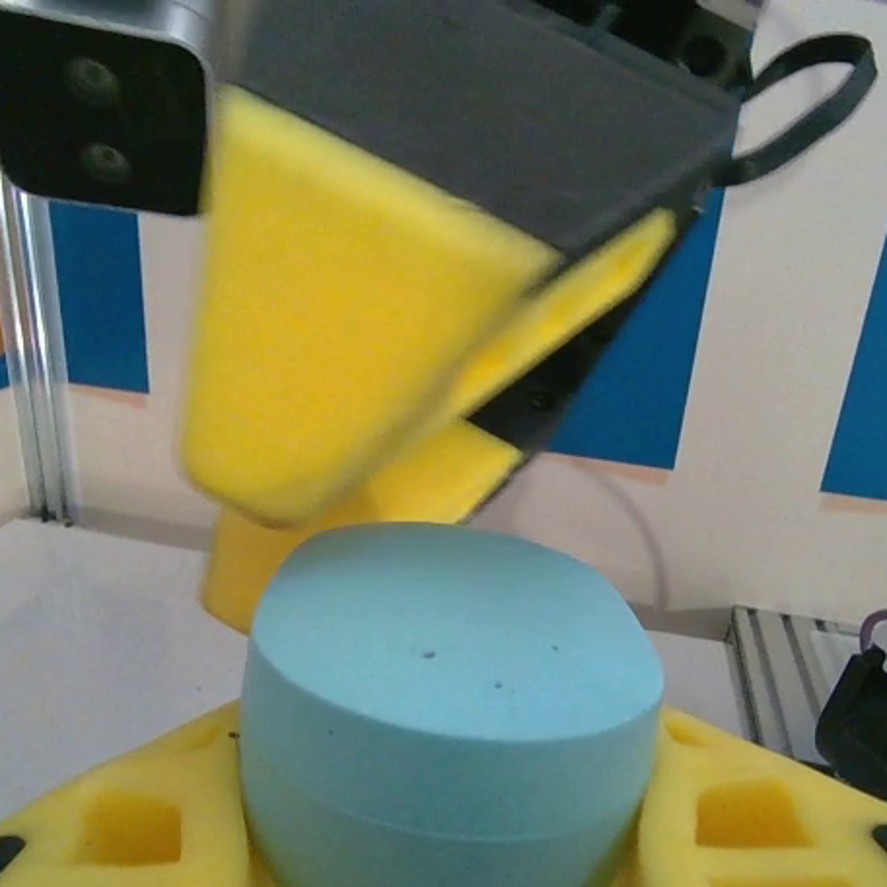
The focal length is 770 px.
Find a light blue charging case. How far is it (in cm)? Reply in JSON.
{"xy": [448, 709], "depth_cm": 6.3}
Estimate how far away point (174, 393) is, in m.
0.790
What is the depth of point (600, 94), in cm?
8.2
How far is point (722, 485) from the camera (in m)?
0.681
